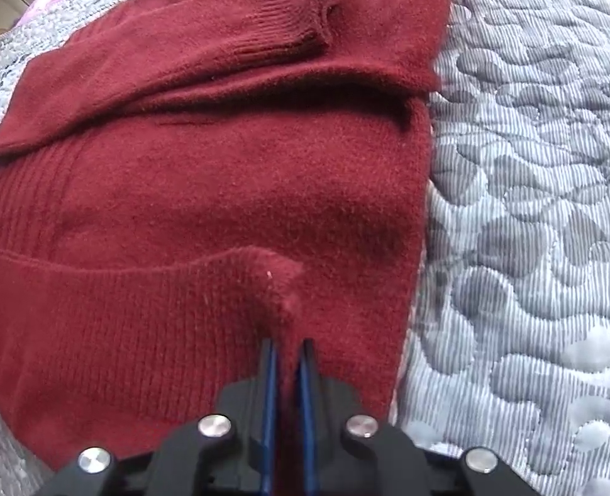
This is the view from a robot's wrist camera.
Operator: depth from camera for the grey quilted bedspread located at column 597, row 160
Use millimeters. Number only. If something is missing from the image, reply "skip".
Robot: 124
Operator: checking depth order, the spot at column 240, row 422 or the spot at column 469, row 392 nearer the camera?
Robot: spot at column 240, row 422
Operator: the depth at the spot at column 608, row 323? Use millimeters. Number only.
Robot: 102
